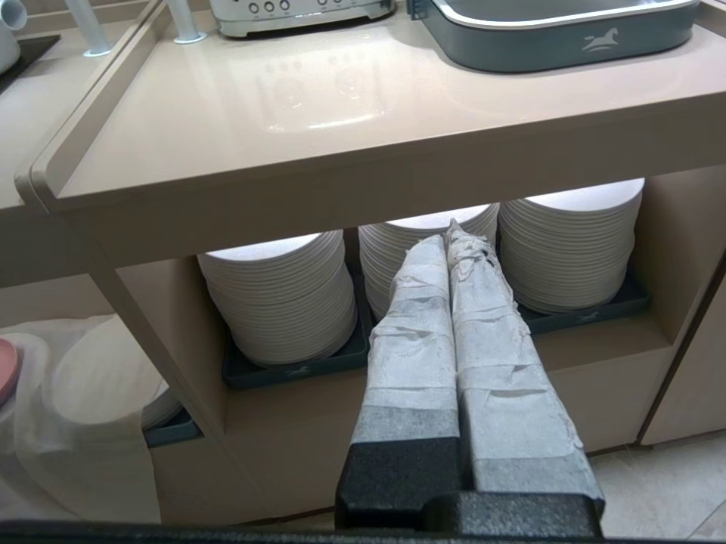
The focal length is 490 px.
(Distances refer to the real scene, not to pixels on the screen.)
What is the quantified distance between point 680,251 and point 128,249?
81.1 cm

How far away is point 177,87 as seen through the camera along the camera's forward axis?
69.0 cm

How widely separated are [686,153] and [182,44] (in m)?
0.783

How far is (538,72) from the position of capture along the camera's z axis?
581 mm

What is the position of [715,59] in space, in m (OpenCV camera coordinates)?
(0.433, -0.262, 0.547)

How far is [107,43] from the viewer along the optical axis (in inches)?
33.17

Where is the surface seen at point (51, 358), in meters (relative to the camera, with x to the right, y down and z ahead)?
(-0.558, 0.156, 0.911)

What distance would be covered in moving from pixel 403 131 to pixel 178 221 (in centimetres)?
26.0

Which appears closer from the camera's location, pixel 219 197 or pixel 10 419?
pixel 219 197

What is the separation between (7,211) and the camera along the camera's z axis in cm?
50.1

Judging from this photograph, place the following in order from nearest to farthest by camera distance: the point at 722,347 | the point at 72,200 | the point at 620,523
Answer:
the point at 72,200, the point at 722,347, the point at 620,523

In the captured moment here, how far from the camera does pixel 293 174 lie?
50.7 cm

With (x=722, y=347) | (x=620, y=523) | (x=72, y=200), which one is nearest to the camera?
(x=72, y=200)

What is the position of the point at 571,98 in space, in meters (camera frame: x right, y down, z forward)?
(0.233, -0.194, 0.518)

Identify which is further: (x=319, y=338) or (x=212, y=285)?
(x=319, y=338)

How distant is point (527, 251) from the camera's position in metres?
0.823

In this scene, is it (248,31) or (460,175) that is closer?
(460,175)

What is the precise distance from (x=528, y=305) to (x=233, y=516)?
2.475ft

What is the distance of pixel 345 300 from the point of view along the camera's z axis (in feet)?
2.885

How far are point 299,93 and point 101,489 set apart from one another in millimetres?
752

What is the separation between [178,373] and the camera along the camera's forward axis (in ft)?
2.383

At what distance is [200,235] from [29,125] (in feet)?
0.974

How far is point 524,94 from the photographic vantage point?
54.0cm
